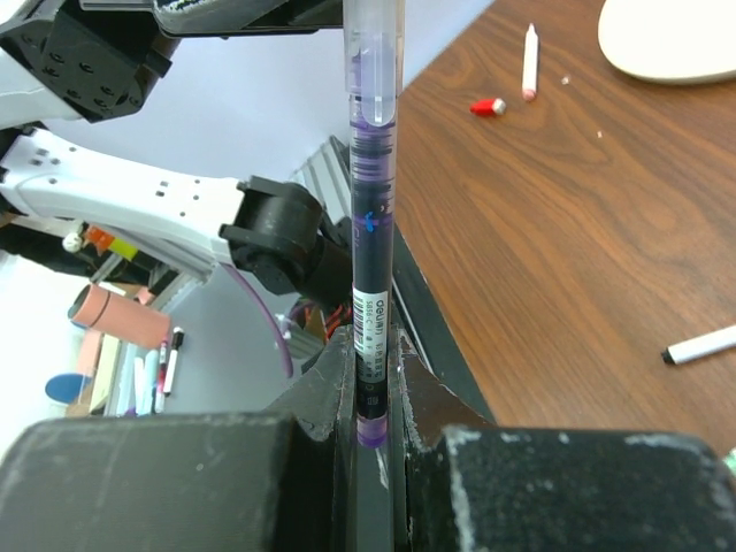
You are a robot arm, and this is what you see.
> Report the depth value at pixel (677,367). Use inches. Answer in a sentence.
Measured from the camera, pixel (677,367) is 10.4 inches away.
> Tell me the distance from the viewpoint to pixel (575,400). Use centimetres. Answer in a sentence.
Measured from the camera, pixel (575,400) is 29.4 centimetres away.
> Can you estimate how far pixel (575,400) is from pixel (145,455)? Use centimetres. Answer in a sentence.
The Euclidean distance from pixel (145,455) to pixel (575,400) measures 30.6 centimetres.
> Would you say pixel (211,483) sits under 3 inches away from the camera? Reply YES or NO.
YES
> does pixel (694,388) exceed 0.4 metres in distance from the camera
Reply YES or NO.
NO
